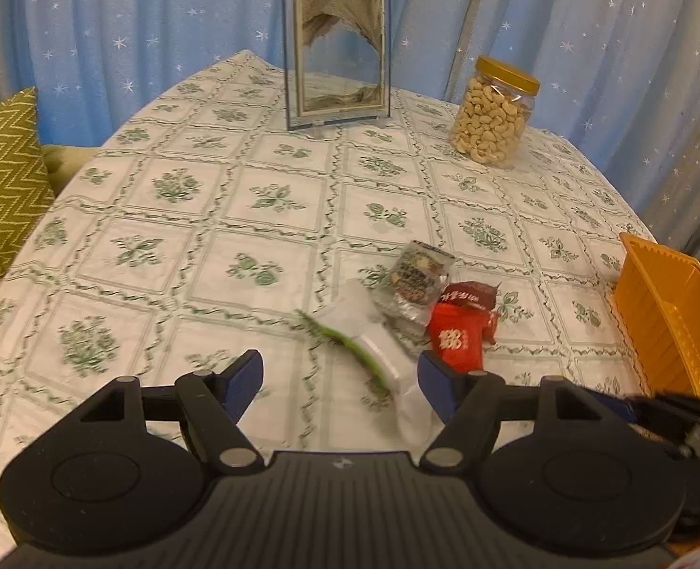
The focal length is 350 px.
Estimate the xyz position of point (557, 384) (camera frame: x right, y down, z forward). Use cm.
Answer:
(5.8, 2.8, 8.4)

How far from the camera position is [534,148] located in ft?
1.790

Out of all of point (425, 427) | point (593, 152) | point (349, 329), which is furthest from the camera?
point (593, 152)

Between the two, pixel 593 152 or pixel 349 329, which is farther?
pixel 593 152

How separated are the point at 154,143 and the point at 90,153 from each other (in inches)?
19.63

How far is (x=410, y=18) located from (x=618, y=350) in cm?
63.3

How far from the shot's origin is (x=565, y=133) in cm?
67.6

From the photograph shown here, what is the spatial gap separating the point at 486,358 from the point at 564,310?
0.370 ft

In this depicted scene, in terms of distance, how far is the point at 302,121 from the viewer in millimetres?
380

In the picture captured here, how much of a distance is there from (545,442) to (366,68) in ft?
1.531

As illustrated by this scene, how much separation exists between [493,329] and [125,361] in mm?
247

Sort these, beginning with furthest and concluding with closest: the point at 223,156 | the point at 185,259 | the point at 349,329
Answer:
the point at 223,156, the point at 185,259, the point at 349,329

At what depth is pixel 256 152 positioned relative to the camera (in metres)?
0.351

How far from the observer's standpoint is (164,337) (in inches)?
7.88

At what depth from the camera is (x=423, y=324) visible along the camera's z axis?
22.6 centimetres

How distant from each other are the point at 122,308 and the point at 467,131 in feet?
1.473

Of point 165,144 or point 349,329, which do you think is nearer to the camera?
point 349,329

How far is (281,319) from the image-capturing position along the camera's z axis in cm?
22.7

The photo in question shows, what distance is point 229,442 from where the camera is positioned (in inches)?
2.57

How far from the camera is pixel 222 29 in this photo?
0.552 m

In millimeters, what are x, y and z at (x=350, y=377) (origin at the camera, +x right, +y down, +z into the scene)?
(0, 56, 209)

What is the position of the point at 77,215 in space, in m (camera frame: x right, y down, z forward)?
(-0.250, -0.061, 0.249)

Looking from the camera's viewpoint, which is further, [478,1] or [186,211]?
[478,1]
